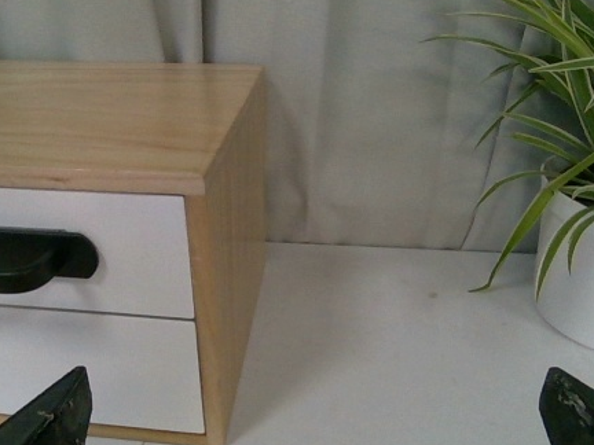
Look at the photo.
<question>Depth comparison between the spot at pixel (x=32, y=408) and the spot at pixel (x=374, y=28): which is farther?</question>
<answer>The spot at pixel (x=374, y=28)</answer>
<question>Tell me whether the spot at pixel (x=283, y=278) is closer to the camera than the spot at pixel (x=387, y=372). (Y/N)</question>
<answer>N</answer>
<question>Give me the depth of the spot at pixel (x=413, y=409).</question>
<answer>41.8 cm</answer>
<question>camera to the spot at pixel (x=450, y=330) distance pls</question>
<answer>50.7 cm</answer>
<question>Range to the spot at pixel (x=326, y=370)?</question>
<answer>45.4 cm</answer>
